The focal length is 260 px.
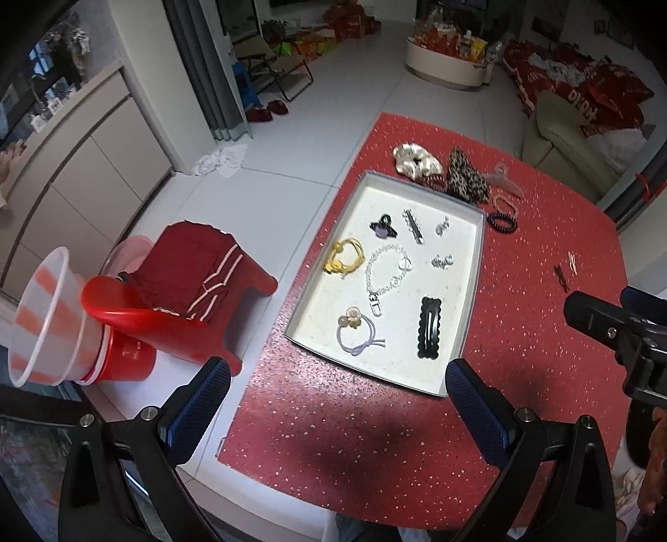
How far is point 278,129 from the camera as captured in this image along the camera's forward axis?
1367mm

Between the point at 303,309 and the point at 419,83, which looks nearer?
the point at 303,309

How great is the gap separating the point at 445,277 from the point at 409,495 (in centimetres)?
30.8

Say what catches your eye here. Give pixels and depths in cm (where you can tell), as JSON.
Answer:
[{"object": "yellow hair tie", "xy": [344, 261]}, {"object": "silver barrette", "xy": [413, 225], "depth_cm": 37.2}, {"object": "flower", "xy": [359, 332], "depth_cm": 32.5}, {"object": "black scalloped hair clip", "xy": [430, 327], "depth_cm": 31.7}, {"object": "red speckled bench", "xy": [375, 438], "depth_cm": 27.3}, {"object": "silver chain bracelet", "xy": [386, 271]}]

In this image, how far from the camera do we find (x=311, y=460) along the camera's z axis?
0.27 meters

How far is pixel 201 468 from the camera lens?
28.07 inches

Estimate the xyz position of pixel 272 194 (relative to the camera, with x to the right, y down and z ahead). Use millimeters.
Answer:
(-309, -433, 1151)

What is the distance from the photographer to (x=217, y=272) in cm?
63.8

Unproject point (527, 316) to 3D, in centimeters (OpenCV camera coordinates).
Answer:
(30.0, 4.9, 32.1)

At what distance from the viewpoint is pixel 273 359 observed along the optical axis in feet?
1.04

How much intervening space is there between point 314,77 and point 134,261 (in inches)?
78.79

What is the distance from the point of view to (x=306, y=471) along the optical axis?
259 millimetres

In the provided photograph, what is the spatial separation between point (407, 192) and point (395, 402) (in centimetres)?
31.8

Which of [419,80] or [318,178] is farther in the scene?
[419,80]

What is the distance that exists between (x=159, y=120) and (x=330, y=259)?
129.5cm

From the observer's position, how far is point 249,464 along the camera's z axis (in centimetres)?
26.1

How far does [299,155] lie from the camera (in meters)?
1.25

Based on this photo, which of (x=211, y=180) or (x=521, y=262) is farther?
(x=211, y=180)
